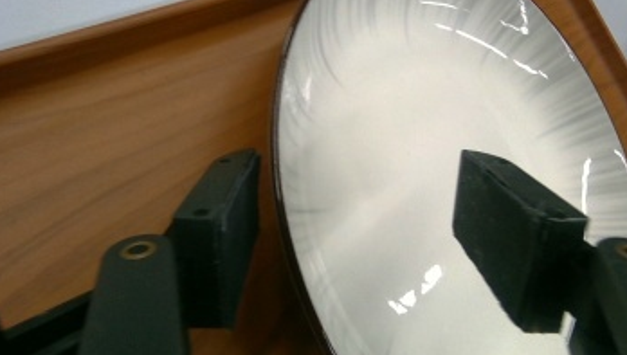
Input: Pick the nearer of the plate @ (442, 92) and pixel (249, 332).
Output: pixel (249, 332)
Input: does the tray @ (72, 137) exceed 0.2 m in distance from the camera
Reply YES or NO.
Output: NO
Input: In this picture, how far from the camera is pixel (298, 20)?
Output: roughly 0.103 m
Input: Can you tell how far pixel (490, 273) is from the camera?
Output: roughly 0.086 m
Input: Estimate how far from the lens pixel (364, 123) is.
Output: roughly 0.136 m
